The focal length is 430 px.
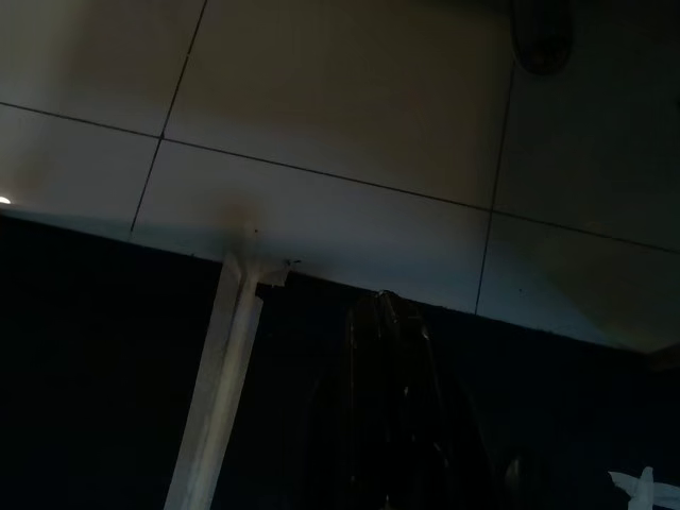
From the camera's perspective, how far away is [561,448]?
583mm

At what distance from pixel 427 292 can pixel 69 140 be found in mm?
583

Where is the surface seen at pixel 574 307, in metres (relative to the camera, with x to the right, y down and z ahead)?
(0.343, 0.078, 0.630)

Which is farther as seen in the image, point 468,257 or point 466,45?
point 466,45

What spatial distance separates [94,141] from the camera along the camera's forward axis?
2.119 ft

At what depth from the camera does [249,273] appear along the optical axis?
0.607m

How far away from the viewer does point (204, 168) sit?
0.645 m

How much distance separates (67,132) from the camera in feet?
2.121

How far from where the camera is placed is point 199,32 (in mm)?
706

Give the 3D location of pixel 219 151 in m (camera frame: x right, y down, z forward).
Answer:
(-0.188, -0.158, 0.653)

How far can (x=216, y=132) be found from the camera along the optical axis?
661 millimetres

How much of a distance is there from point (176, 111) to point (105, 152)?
124mm

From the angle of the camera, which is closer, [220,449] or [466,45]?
[220,449]

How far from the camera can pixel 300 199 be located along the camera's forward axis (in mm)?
640

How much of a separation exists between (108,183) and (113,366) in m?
0.266

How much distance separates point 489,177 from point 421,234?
14.7cm

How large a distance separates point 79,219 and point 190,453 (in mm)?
364

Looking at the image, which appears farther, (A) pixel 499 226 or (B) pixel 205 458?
(A) pixel 499 226

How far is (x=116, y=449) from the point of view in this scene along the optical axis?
21.63 inches

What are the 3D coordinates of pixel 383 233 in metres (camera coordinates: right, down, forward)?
(0.060, -0.032, 0.637)

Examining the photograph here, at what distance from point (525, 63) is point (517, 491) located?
0.671 metres
